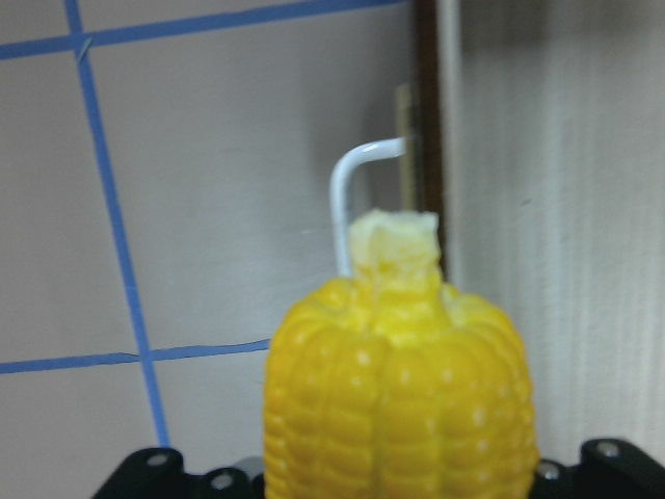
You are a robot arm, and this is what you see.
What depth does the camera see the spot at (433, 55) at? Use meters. 0.156 meters
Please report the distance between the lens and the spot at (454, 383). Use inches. 3.8 inches
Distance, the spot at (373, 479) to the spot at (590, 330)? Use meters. 0.348 meters
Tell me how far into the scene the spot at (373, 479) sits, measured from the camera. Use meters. 0.096 meters
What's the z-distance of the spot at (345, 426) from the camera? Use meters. 0.095 meters
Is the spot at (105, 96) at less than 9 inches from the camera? no
